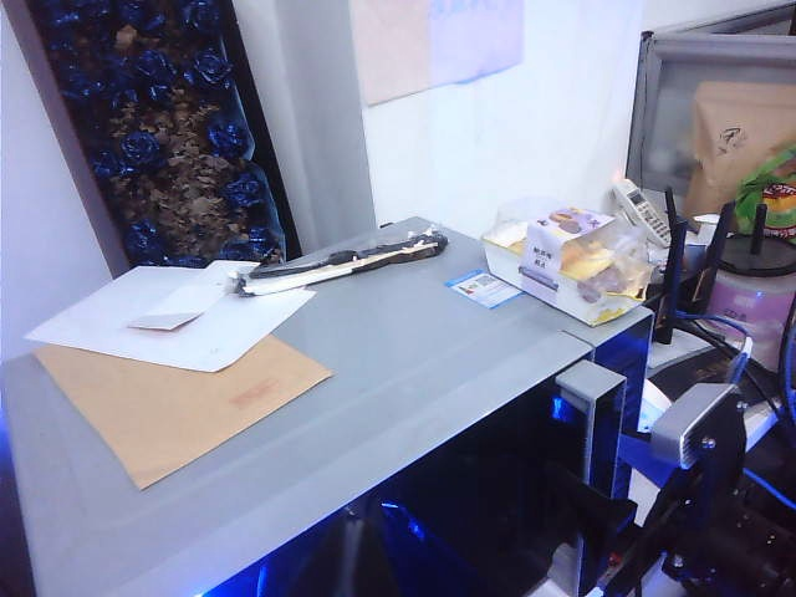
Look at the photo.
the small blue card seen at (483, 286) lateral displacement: right: 7cm
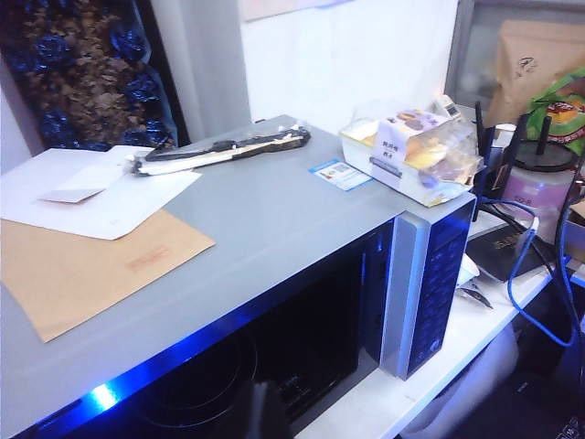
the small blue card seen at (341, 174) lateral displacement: right: 5cm
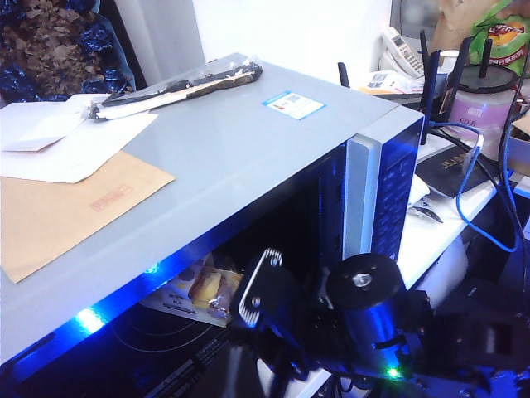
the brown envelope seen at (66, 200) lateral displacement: left: 17cm
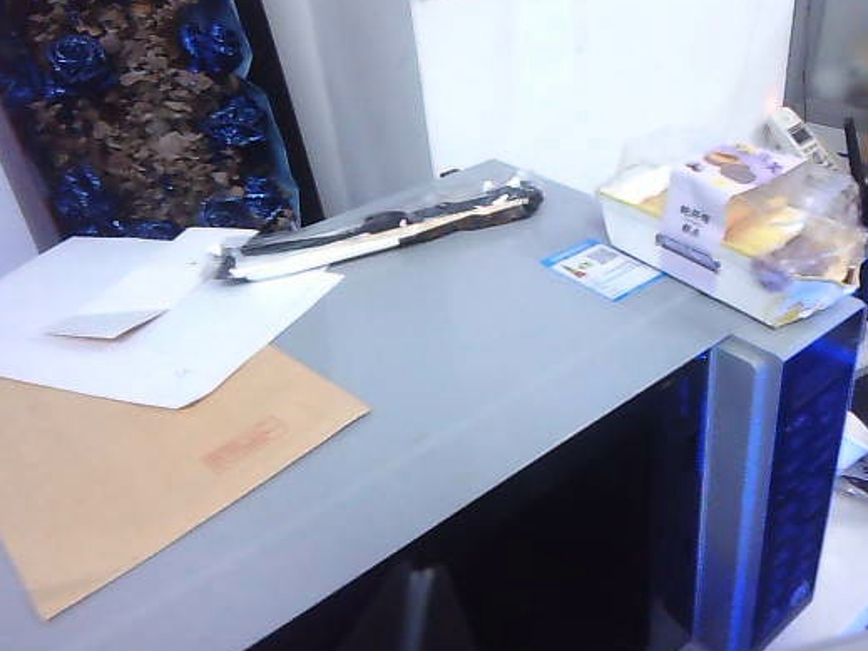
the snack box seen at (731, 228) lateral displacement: right: 13cm
